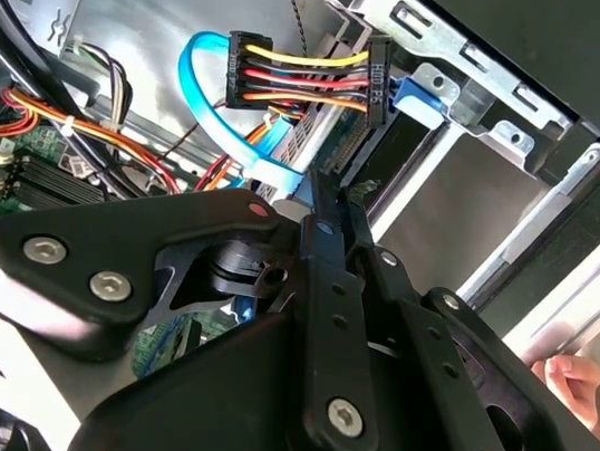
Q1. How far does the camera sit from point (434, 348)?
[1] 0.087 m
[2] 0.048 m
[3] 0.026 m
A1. [1] 0.087 m

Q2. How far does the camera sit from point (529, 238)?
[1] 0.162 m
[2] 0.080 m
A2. [1] 0.162 m

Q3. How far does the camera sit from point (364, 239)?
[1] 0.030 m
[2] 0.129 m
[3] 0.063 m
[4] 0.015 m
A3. [2] 0.129 m

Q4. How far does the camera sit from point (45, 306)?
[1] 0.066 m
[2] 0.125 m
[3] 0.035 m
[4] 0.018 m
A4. [1] 0.066 m

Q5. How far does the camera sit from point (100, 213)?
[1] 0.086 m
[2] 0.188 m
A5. [1] 0.086 m

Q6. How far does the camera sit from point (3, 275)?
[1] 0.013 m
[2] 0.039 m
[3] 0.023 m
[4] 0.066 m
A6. [4] 0.066 m

